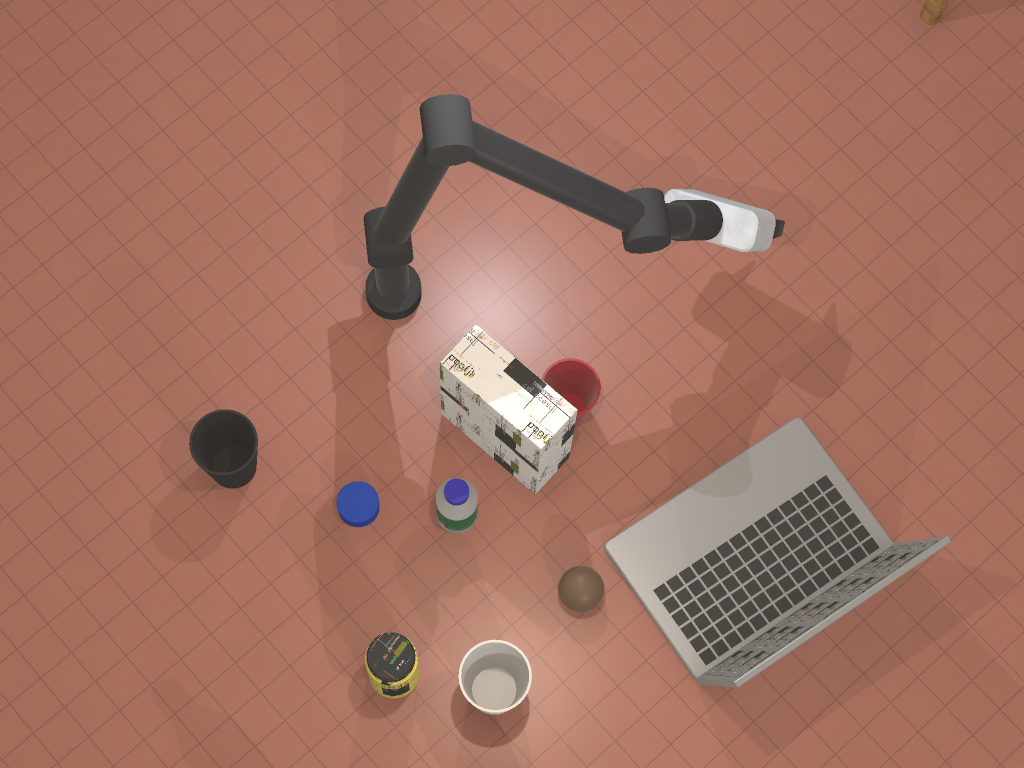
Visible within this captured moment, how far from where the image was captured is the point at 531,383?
7.665 feet

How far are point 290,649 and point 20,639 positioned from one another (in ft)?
1.070

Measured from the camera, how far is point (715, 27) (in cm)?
271.2

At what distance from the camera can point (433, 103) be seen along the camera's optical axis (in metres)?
2.119

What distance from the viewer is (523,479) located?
8.171 feet

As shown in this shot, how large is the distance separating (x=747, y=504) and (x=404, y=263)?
0.520 metres

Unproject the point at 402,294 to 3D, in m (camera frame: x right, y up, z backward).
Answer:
(-0.138, 0.112, -2.538)

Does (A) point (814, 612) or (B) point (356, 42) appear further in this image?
(B) point (356, 42)

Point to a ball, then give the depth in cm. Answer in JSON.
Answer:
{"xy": [581, 589], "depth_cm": 241.6}

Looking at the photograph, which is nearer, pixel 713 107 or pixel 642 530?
pixel 642 530

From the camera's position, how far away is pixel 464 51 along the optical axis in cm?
269.3

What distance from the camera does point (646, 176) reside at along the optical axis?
2.643 m

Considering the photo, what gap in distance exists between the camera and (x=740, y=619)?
8.047 feet

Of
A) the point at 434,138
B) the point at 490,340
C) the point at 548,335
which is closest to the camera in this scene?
the point at 434,138

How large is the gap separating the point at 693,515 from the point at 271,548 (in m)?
0.521

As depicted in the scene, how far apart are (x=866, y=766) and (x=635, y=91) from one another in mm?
924

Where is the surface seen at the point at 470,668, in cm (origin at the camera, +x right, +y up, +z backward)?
(-4.9, -33.6, -238.6)

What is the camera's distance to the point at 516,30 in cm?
270.5
